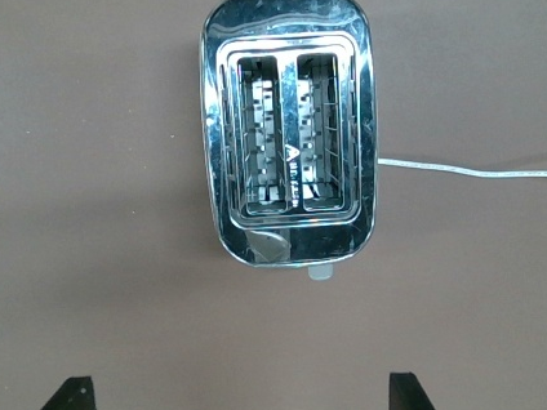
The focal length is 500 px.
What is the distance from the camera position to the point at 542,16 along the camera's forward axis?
604mm

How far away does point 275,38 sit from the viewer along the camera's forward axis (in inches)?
16.85

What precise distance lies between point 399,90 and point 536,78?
0.173 meters

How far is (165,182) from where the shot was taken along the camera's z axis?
2.077 feet

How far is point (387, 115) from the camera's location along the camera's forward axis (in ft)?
2.046

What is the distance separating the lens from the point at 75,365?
0.678 m

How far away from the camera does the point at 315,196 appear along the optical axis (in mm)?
465

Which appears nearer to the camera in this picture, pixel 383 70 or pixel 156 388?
pixel 383 70

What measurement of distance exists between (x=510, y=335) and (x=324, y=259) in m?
0.373

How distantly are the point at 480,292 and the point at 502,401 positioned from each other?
0.170 metres

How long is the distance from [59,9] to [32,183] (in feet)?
0.707

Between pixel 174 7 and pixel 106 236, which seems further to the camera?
pixel 106 236

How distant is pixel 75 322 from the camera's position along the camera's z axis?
2.188 ft

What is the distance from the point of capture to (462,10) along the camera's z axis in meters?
0.602

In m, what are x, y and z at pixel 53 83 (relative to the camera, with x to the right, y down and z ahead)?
(-0.269, -0.149, 0.607)

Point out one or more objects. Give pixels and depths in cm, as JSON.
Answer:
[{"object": "toaster", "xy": [289, 126], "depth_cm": 44.6}]

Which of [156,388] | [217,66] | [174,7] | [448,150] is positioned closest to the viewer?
[217,66]

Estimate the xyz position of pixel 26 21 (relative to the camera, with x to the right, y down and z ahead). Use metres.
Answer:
(-0.296, -0.221, 0.594)
